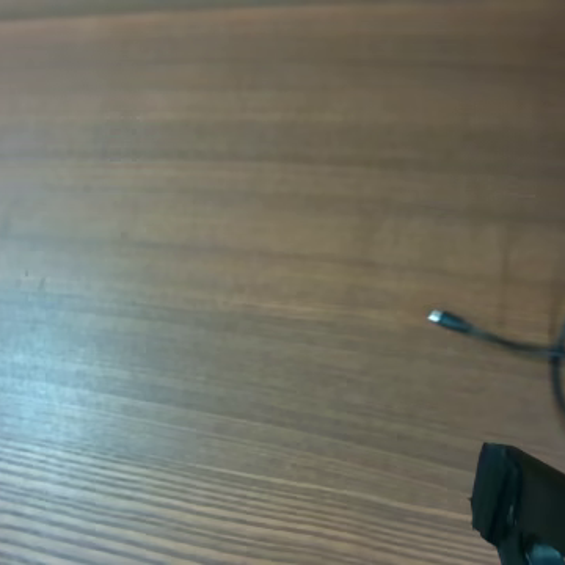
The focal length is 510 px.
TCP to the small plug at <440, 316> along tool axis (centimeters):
26
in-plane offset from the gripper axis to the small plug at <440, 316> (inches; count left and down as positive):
[-6, 4]
